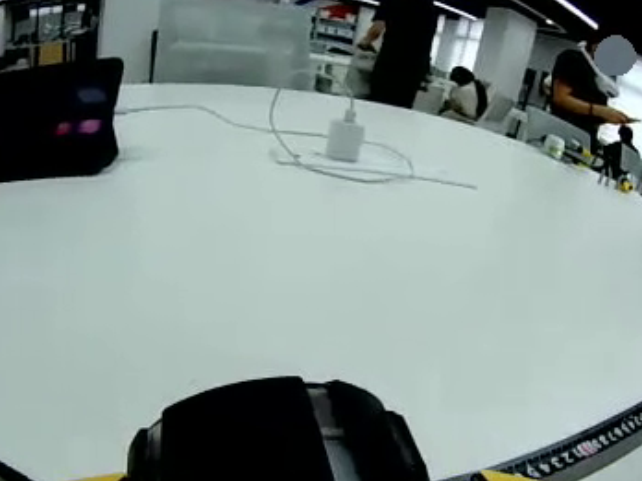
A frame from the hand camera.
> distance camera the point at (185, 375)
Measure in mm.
182 millimeters, roughly.
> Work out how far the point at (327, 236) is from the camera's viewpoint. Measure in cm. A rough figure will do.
The depth is 33 centimeters.
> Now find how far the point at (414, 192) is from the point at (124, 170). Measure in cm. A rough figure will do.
~34 centimeters
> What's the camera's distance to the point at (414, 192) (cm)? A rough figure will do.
Somewhere near 48 centimeters.
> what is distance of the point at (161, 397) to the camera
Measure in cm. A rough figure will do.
The point at (161, 397) sits about 17 centimeters away.
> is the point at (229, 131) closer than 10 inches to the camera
No.
